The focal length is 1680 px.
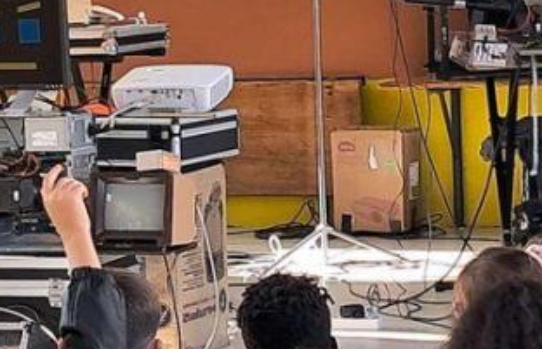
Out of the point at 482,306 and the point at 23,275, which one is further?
the point at 23,275

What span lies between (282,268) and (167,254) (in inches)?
65.0

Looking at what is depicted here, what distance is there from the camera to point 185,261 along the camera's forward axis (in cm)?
515

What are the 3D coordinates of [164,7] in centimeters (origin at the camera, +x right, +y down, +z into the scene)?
(-55, -86, 870)

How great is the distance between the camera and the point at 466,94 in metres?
8.11

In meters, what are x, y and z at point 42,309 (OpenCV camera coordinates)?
(-0.64, 0.38, 4.73)

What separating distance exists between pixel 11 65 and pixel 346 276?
2.28m

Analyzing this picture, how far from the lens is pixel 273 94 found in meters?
8.27

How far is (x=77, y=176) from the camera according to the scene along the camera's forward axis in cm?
485

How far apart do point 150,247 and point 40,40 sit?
0.70 meters

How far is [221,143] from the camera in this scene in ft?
17.6

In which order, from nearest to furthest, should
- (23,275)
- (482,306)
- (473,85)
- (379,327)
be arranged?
1. (482,306)
2. (23,275)
3. (379,327)
4. (473,85)

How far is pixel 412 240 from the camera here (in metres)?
7.77

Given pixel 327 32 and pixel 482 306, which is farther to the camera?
pixel 327 32

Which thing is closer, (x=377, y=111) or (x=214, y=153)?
(x=214, y=153)

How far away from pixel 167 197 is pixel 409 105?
3.49 m

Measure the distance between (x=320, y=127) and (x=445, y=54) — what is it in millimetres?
1039

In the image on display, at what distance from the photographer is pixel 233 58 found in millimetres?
8618

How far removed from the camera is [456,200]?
8.11 meters

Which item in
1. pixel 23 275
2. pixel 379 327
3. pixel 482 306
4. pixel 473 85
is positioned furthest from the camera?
pixel 473 85

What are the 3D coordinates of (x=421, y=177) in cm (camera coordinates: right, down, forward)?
(73, 2, 813)

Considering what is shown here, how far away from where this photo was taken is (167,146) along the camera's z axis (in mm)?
5071

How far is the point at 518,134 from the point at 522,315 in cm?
448
